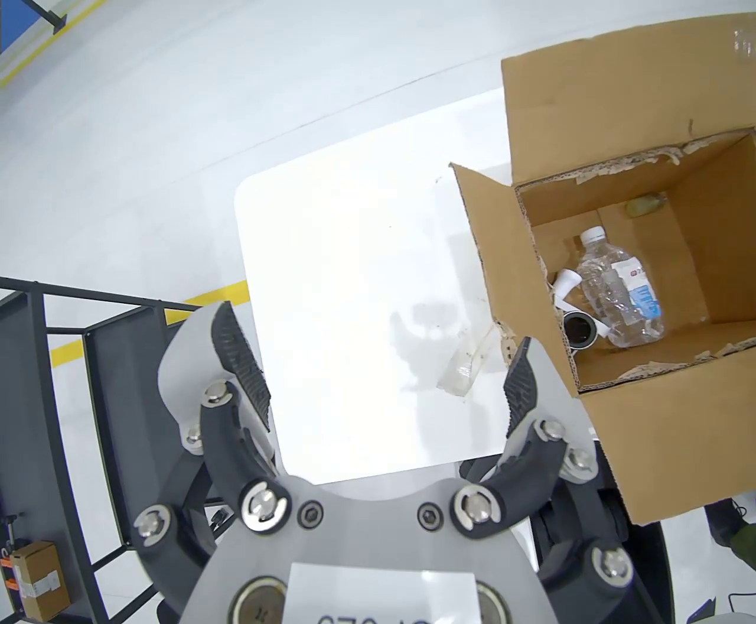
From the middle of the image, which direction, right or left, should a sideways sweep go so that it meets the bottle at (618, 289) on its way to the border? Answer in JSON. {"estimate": "right"}
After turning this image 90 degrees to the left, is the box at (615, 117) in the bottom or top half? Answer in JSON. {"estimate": "top"}
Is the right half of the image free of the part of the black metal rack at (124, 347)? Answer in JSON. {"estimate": "yes"}
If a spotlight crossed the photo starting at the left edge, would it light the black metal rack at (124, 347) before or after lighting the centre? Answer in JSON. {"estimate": "before"}
